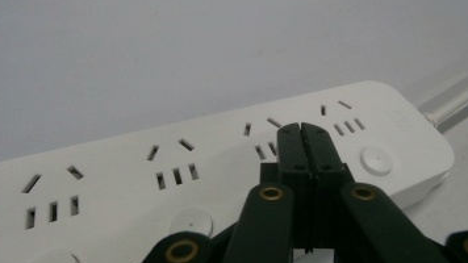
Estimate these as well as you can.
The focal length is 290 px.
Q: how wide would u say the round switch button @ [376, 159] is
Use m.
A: 0.015 m.
